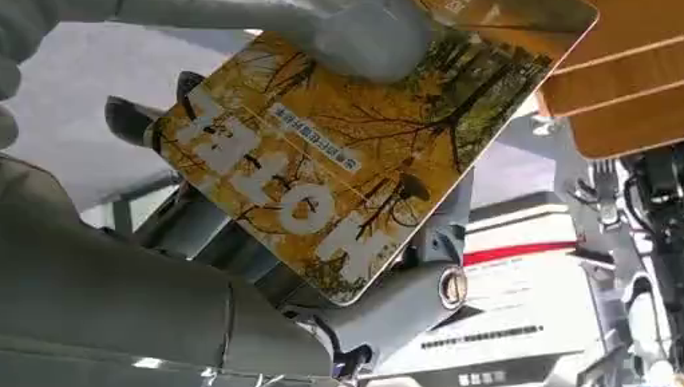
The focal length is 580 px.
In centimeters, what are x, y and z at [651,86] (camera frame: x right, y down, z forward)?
(13.7, -4.8, 24.0)

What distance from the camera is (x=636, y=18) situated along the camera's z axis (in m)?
0.227

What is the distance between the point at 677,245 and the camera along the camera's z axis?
1.917 m

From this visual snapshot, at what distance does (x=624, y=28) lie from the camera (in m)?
0.230

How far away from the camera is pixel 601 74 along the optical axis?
0.836 ft

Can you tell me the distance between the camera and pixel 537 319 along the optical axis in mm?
7252

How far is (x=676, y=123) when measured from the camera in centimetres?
26.1

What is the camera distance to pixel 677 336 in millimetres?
1875

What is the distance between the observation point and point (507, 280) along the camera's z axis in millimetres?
7454

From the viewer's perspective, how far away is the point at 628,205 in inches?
78.21
